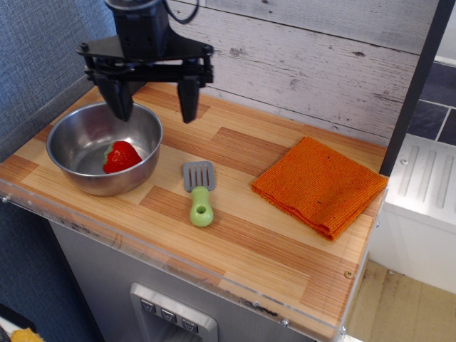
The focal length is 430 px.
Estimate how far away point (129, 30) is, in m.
0.300
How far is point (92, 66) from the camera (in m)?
0.338
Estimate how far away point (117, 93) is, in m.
0.343
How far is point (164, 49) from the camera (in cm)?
32.3
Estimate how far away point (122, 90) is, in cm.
35.7
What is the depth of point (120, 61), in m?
0.350
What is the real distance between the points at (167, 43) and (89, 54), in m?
0.058
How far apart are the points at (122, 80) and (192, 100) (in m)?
0.057
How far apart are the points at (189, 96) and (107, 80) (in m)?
0.064
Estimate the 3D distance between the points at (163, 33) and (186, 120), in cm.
7.3
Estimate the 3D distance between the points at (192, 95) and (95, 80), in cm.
7.8
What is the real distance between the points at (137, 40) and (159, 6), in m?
0.028
